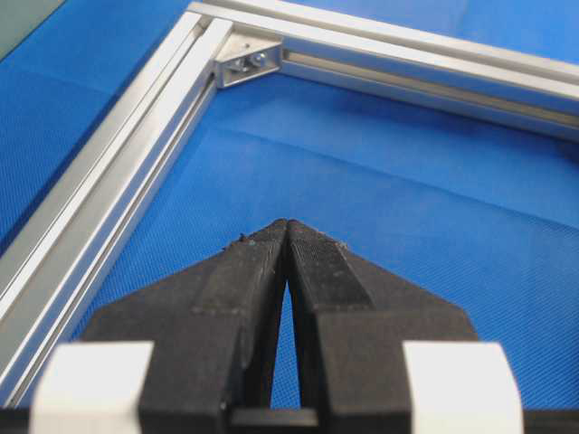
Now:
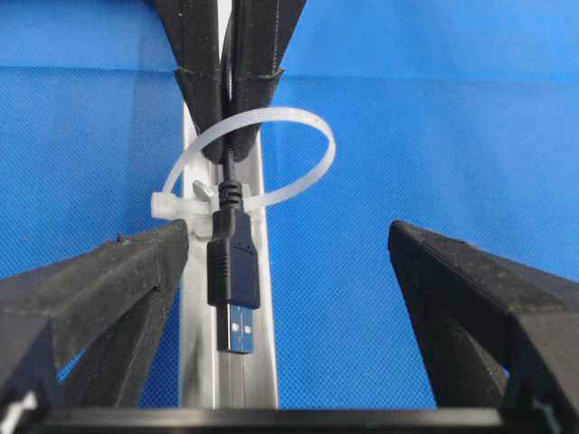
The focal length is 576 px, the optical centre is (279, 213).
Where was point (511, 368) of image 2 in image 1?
on the gripper
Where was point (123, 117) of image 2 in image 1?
out of view
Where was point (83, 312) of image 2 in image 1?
on the gripper
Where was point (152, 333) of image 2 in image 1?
on the gripper
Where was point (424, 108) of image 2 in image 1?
out of view
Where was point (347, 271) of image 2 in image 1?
out of view
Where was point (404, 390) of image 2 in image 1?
out of view
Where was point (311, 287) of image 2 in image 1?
out of view
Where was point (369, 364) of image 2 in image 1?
out of view
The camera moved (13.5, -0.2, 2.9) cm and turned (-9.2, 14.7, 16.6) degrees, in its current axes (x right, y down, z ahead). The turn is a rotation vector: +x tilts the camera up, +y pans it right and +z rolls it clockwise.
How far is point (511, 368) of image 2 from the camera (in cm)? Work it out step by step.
Same point in image 1: it moves with the camera, so can't triangulate
Estimated depth ≈ 8.3 cm
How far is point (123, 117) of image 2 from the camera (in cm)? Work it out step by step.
Same point in image 1: out of view, so can't triangulate
Estimated depth ≈ 24.6 cm
